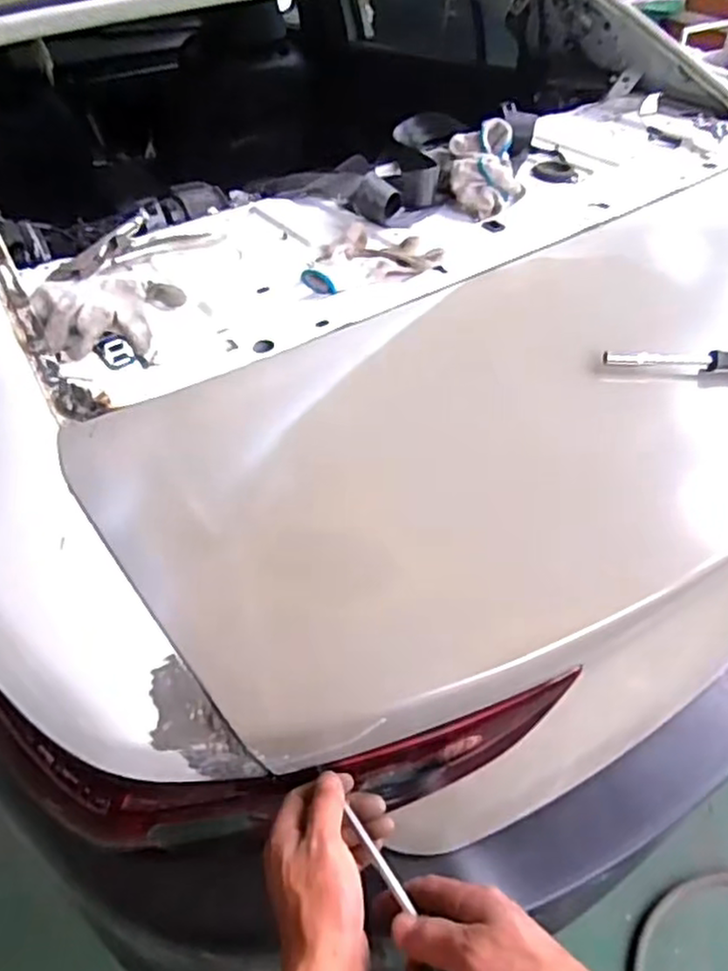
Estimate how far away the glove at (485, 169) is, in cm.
98.4
